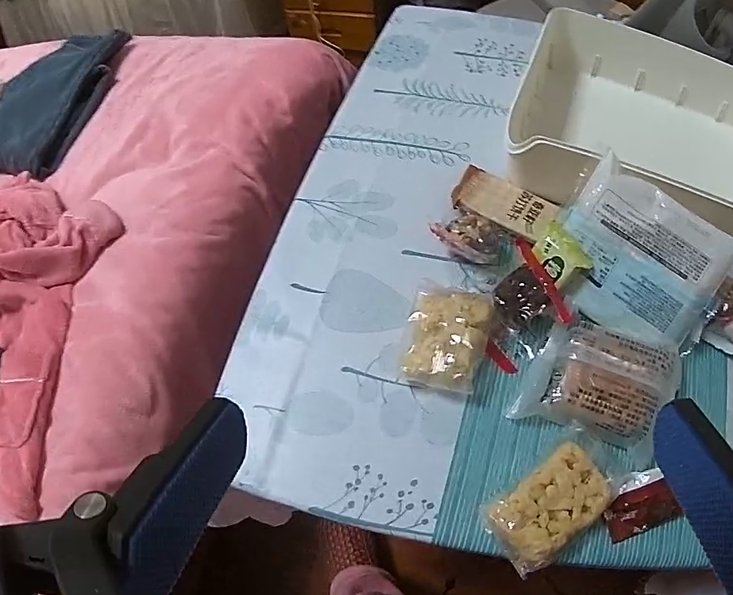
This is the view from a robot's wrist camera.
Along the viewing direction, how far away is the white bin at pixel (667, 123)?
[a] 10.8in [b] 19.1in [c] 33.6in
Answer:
b
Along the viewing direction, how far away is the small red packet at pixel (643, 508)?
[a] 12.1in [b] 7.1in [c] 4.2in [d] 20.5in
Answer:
a
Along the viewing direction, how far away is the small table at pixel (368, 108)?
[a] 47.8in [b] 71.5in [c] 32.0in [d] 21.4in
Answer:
d
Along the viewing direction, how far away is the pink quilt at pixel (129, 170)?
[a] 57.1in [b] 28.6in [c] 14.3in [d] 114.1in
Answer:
b
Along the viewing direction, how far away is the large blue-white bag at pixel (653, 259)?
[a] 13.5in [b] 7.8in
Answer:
a
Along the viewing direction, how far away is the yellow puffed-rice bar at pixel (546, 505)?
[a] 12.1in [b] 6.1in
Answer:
a
